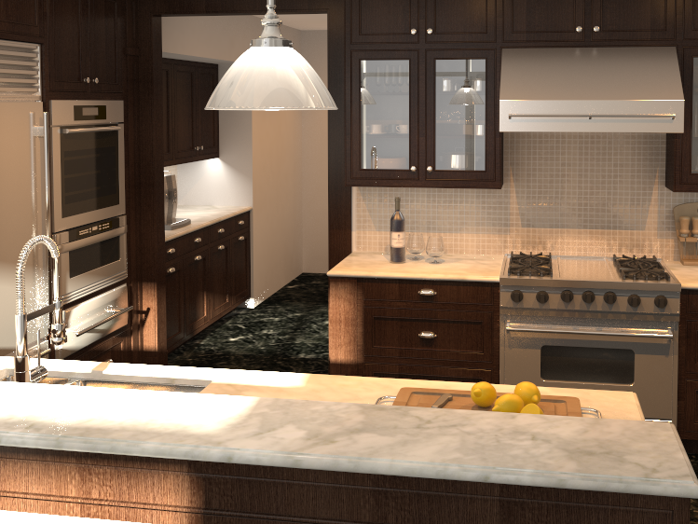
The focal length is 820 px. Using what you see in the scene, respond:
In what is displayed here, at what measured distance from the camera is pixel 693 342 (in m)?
4.20

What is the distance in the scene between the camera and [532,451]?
1.78 m

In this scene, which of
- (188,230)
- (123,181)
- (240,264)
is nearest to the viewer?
(123,181)

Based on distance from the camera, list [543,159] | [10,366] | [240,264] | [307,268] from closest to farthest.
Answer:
1. [10,366]
2. [543,159]
3. [240,264]
4. [307,268]

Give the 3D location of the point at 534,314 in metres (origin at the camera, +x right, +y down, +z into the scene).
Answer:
(0.97, 0.27, 4.32)

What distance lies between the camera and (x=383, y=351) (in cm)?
459

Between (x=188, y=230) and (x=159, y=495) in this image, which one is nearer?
(x=159, y=495)

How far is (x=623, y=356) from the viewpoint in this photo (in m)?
4.30

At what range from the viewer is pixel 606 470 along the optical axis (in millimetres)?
1686

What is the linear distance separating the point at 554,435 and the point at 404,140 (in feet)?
9.83

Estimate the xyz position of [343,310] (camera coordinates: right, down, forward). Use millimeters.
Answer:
(-28, 262, 4594)

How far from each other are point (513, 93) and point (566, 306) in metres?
1.14

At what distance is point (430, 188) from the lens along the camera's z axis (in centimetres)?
497

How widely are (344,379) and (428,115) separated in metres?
2.20

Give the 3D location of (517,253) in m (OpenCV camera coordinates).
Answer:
(1.01, -0.05, 4.92)

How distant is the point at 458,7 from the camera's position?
444cm

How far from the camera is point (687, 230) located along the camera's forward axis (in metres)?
4.56

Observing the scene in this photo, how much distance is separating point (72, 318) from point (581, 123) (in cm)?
294

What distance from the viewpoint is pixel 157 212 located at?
5437mm

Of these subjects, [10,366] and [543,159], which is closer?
[10,366]

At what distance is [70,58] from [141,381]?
2.35m

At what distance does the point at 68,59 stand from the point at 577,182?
9.72 feet
